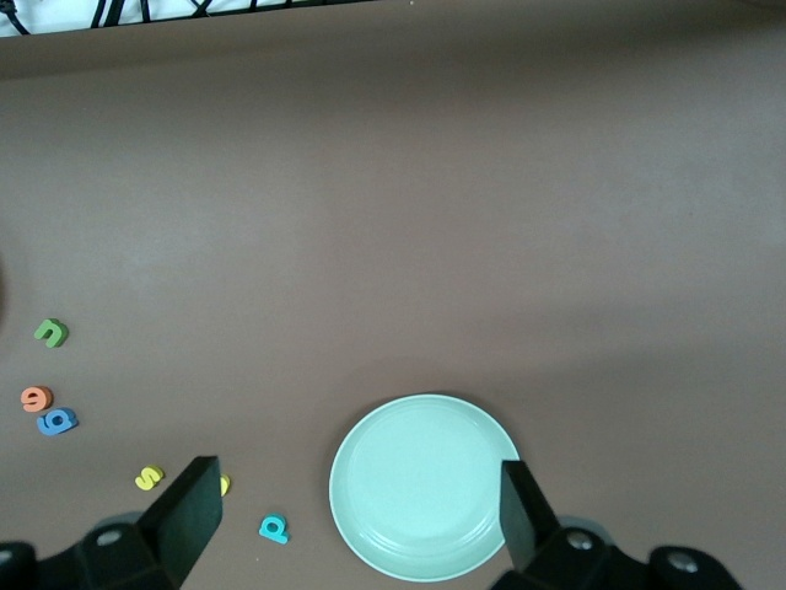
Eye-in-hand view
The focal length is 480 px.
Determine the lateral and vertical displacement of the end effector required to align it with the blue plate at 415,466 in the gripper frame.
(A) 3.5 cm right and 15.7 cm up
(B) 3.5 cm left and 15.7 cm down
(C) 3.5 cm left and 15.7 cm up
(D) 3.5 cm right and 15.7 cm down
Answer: (D)
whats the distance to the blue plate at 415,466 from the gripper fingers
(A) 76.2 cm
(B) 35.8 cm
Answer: (B)
